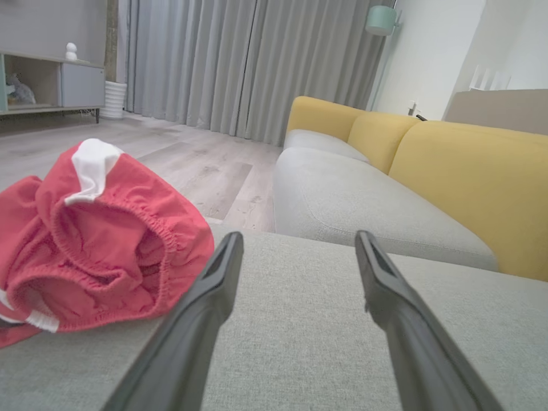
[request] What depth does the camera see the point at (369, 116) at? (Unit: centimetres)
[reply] Estimated at 239.5 cm.
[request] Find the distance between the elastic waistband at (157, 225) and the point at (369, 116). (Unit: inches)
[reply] Around 97.6 in.
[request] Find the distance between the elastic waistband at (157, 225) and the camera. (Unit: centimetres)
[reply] 23.6 cm from the camera.
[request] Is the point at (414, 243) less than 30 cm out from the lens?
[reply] nope
